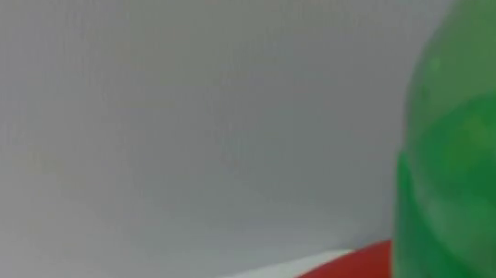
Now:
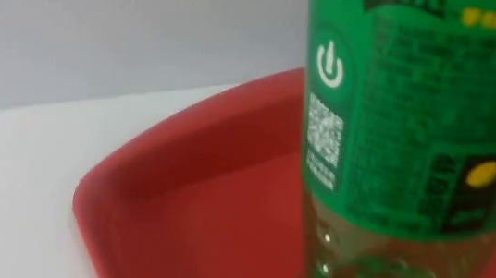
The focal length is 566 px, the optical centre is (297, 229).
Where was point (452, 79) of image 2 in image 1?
out of view
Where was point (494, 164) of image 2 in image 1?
out of view
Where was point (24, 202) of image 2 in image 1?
out of view
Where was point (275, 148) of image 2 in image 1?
out of view
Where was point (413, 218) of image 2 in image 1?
out of view
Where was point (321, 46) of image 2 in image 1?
moved
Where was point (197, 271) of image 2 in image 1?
out of view
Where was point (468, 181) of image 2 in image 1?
out of view
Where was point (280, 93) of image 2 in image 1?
out of view
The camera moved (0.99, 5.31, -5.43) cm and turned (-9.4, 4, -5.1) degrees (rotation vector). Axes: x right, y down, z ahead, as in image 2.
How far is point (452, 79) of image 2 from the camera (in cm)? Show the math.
Same point in image 1: out of view, so can't triangulate
Depth by eye ≈ 9.4 cm
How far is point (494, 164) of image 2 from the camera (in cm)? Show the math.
Same point in image 1: out of view, so can't triangulate
Depth by eye ≈ 10.8 cm
